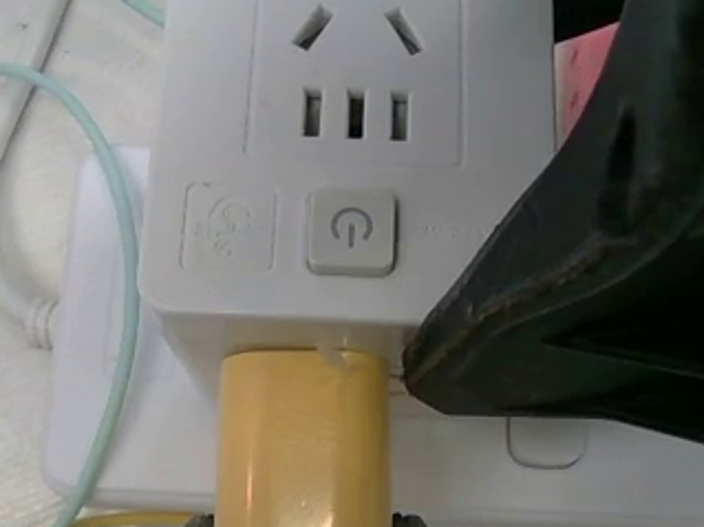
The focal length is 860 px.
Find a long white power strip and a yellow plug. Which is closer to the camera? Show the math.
Long white power strip: at (495, 472), depth ≈ 18.5 cm
Yellow plug: at (305, 417), depth ≈ 12.7 cm
Depths: 12.7 < 18.5
Answer: yellow plug
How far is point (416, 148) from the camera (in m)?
0.125
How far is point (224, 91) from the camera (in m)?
0.126
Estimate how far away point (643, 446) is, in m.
0.185
